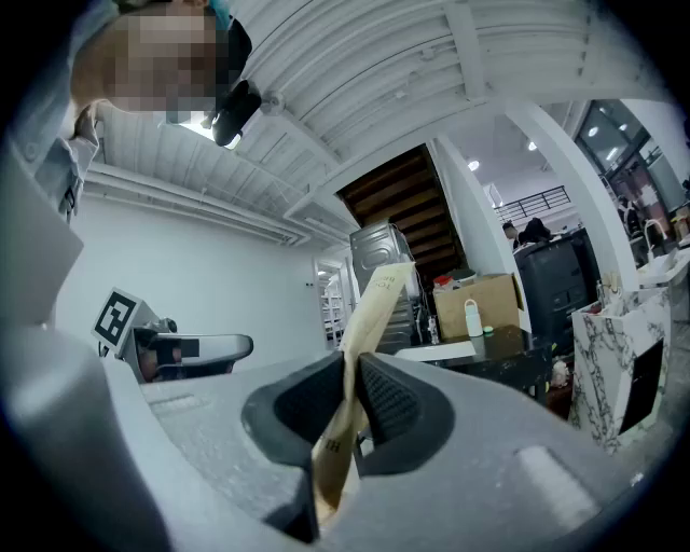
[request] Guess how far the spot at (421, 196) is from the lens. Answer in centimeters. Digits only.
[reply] 204.7
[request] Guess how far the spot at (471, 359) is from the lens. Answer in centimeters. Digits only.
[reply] 52.9
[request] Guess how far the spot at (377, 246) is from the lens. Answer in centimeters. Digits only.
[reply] 161.1
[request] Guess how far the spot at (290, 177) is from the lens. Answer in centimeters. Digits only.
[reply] 188.0
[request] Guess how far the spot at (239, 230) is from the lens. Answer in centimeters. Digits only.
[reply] 225.8
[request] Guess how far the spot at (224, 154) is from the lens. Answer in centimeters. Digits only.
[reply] 129.9
